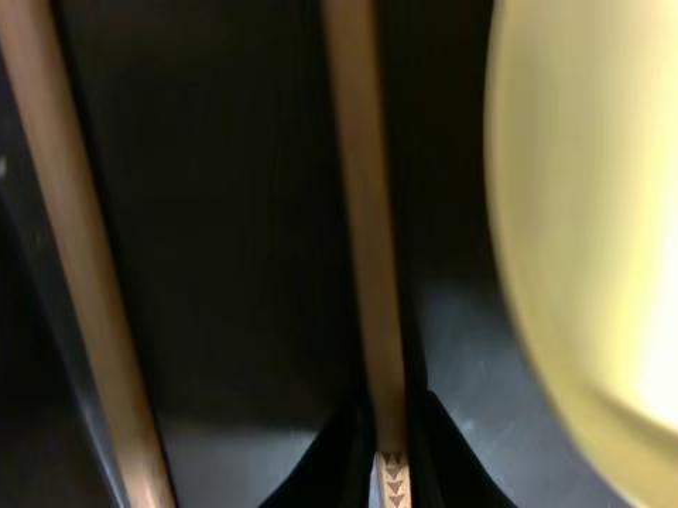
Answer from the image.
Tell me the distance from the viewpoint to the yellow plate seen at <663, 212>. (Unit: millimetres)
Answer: It's 81 mm away.
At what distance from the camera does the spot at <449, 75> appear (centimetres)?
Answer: Approximately 7.5 cm.
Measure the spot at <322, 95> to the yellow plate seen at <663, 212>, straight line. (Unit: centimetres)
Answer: 6.7 cm or so.
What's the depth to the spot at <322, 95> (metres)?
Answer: 0.074 m or so.
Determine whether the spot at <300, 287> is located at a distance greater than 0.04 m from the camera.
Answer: yes
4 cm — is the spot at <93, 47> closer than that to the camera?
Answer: no
